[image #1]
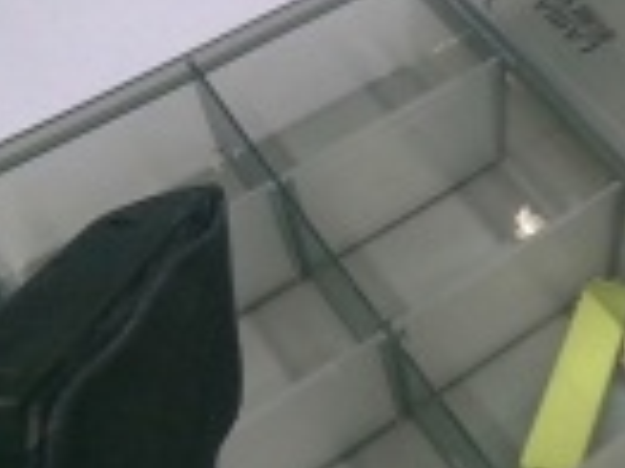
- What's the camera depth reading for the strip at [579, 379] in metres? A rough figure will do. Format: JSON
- {"answer_m": 0.24}
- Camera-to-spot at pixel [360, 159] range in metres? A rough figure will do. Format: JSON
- {"answer_m": 0.25}
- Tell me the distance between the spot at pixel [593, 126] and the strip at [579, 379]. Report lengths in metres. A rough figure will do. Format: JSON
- {"answer_m": 0.07}
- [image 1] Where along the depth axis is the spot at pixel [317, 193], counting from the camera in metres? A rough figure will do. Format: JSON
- {"answer_m": 0.26}
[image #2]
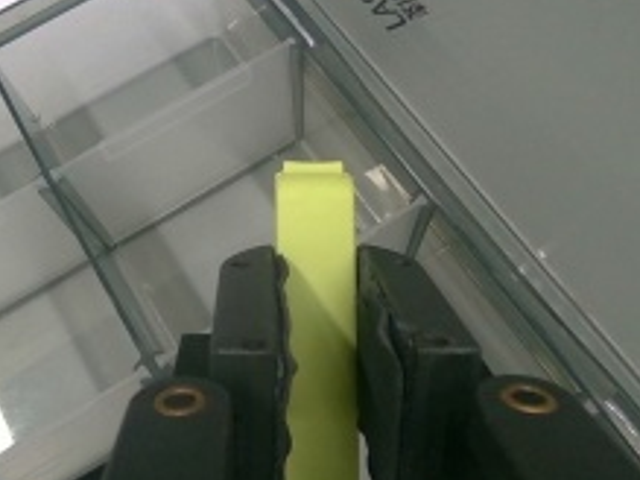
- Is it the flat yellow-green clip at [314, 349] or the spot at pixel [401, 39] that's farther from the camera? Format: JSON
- {"answer": "spot at pixel [401, 39]"}
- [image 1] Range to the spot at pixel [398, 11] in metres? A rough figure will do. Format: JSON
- {"answer_m": 0.29}
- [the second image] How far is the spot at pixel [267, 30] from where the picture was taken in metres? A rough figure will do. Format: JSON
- {"answer_m": 0.16}
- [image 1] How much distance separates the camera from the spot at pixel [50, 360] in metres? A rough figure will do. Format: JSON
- {"answer_m": 0.07}
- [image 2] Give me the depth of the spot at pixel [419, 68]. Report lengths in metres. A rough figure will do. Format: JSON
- {"answer_m": 0.18}
